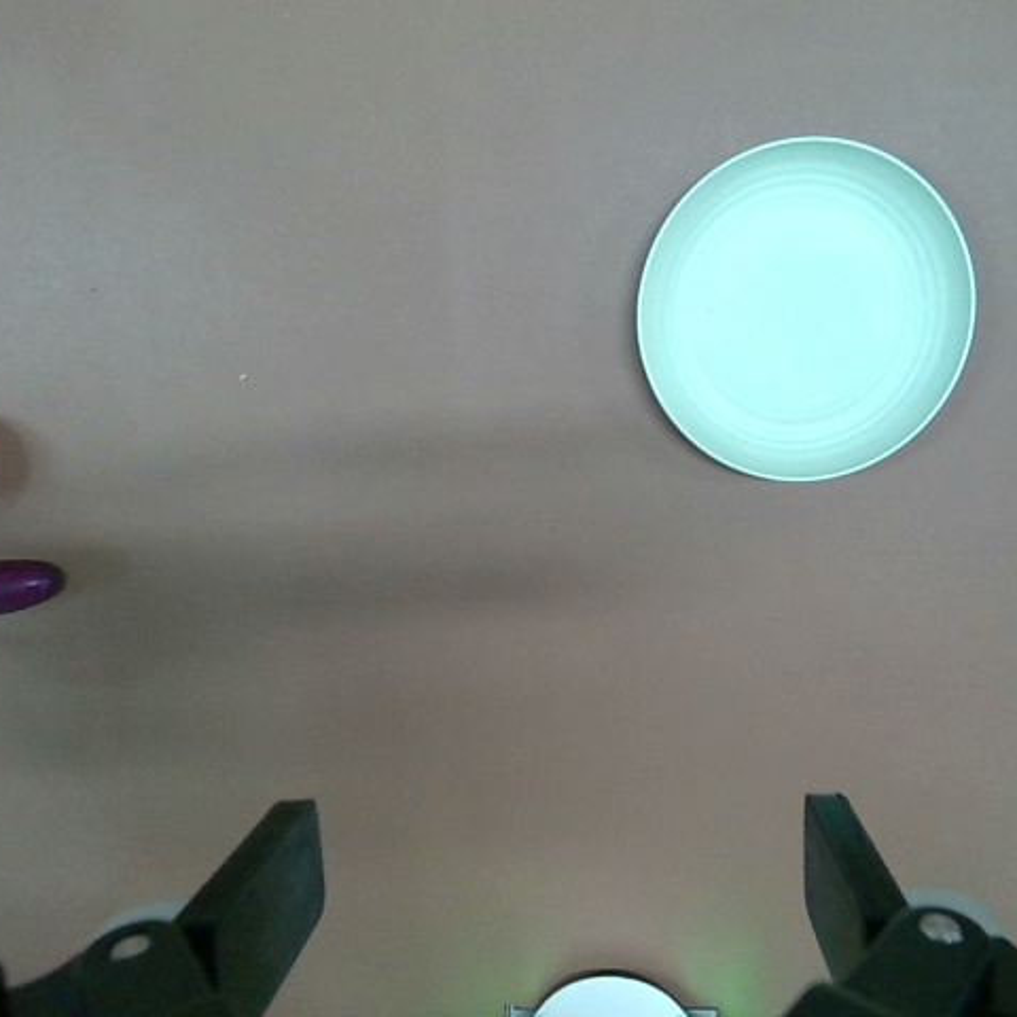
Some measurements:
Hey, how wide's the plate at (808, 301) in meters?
0.224
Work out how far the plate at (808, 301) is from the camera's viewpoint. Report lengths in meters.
0.561
